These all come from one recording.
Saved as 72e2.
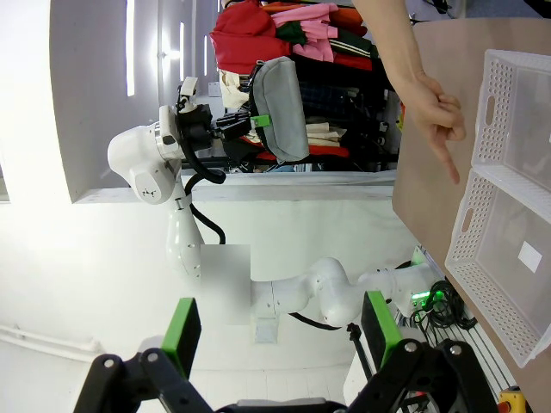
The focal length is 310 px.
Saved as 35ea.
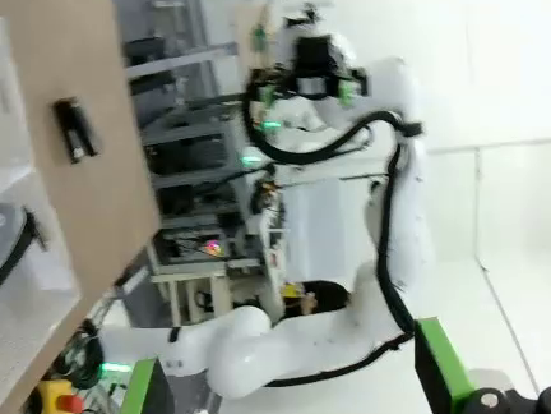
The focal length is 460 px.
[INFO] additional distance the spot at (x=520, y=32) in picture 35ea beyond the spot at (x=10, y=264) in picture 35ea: 2.9 metres
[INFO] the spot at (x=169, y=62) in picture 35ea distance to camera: 2.3 metres
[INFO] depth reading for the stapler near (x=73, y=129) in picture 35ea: 0.8 metres
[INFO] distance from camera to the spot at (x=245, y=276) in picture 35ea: 3.2 metres
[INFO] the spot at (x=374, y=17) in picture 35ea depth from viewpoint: 3.6 metres
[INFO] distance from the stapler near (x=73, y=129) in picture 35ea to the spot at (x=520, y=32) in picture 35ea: 3.9 metres
